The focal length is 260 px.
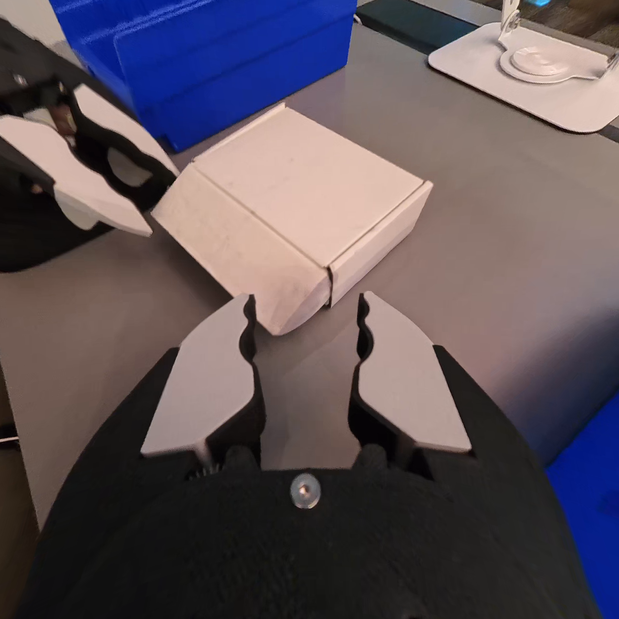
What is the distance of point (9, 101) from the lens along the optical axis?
0.160 metres

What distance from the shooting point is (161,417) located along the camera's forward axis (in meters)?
0.068

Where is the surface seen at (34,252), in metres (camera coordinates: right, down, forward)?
(-0.246, -0.051, 0.233)

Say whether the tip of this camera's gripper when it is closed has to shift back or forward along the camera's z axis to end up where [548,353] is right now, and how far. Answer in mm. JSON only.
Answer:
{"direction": "forward", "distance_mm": 38}

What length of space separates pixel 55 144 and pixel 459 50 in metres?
0.477

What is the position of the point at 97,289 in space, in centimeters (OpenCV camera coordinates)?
(-18.4, -1.7, 22.6)

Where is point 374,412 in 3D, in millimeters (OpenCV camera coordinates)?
(17, 27, 69)

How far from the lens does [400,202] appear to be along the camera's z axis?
0.178 metres

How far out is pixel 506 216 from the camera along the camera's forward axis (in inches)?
9.28

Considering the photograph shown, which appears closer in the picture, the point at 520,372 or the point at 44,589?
the point at 44,589

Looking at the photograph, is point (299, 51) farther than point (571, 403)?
Yes

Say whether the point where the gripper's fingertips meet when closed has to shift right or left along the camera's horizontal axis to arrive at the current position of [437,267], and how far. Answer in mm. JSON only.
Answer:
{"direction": "right", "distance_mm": 109}

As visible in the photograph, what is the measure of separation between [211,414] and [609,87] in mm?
522

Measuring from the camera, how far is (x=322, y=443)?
0.168 meters

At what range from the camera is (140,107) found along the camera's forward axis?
242 mm

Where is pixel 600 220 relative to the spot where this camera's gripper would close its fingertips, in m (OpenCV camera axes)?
(0.257, -0.072, 0.083)

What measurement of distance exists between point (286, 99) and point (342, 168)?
0.221m

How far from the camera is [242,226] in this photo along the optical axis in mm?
179

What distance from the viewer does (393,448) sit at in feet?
0.216

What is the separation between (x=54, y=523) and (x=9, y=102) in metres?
0.244

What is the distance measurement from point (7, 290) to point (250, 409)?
301 millimetres

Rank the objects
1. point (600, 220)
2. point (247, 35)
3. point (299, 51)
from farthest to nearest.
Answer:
point (299, 51) → point (247, 35) → point (600, 220)

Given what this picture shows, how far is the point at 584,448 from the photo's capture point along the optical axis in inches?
5.65

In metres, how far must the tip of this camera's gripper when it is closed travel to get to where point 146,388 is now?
0.088

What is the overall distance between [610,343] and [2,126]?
41.2 cm

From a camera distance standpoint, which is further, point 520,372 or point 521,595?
point 520,372

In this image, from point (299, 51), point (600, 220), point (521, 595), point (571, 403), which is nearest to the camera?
point (521, 595)
